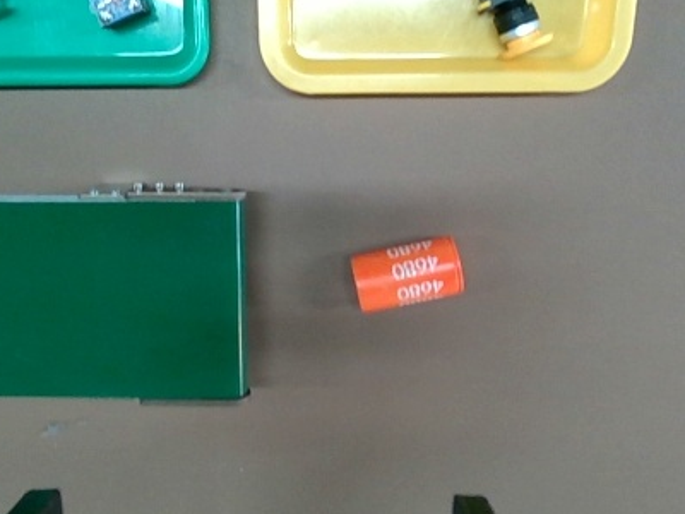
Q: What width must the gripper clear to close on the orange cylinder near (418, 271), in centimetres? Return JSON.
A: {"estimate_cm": 4.6}
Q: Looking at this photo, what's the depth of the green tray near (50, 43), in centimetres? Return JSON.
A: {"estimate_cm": 49.6}
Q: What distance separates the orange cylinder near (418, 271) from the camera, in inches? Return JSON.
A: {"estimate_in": 19.9}
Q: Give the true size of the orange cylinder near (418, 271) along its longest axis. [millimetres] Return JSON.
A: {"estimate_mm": 79}
